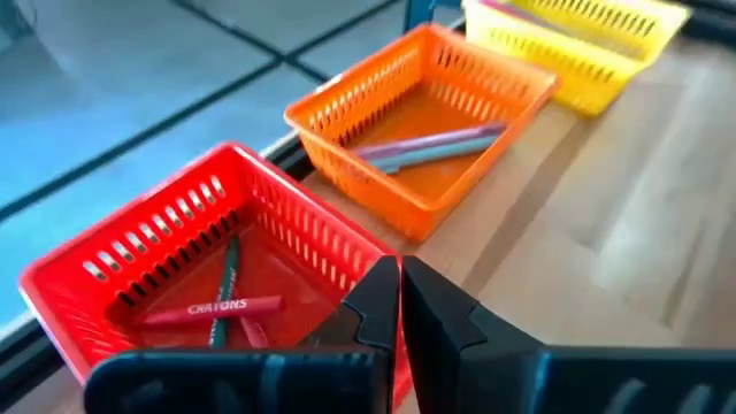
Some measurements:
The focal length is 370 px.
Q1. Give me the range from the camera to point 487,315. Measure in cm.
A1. 6.9 cm

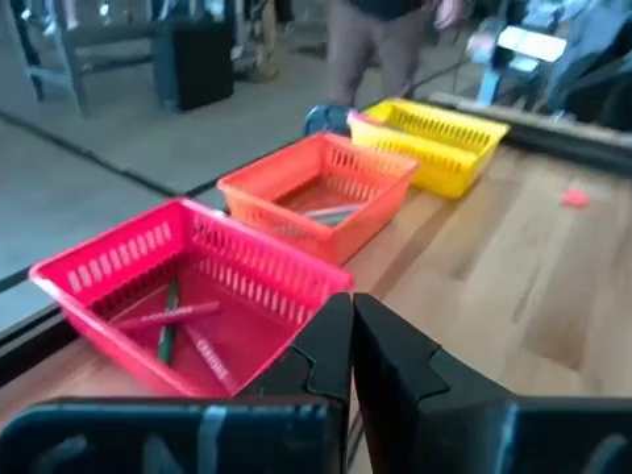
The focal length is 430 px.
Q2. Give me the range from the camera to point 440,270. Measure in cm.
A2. 35.5 cm

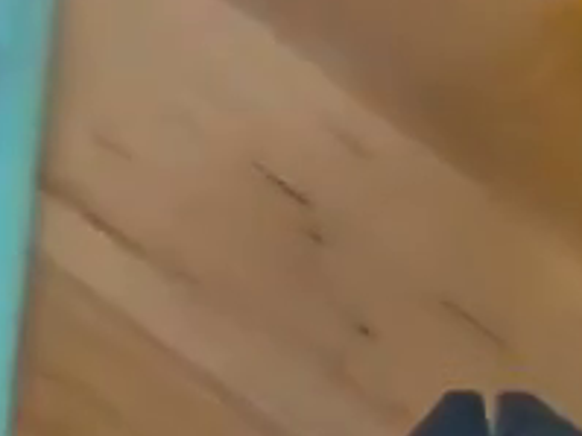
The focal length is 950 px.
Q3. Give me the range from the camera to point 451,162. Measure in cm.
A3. 16.8 cm

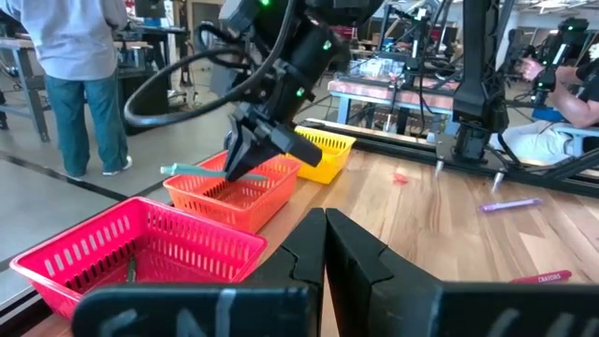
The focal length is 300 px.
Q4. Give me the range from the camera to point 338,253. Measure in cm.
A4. 8.2 cm

